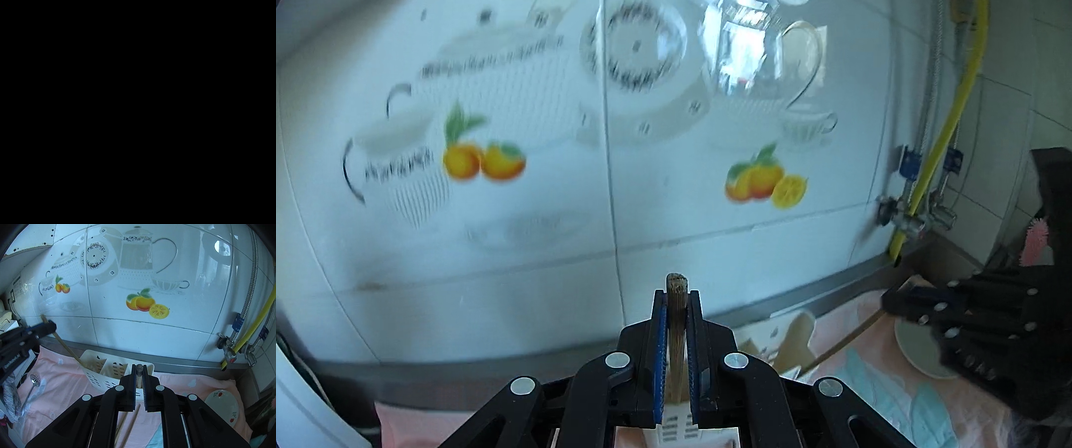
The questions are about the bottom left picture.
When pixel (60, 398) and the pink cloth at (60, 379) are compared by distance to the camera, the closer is pixel (60, 398).
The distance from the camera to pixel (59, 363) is 37.5 centimetres.
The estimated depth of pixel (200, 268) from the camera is 15.0 centimetres.
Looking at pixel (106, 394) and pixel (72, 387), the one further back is pixel (72, 387).
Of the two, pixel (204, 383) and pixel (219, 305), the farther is pixel (204, 383).
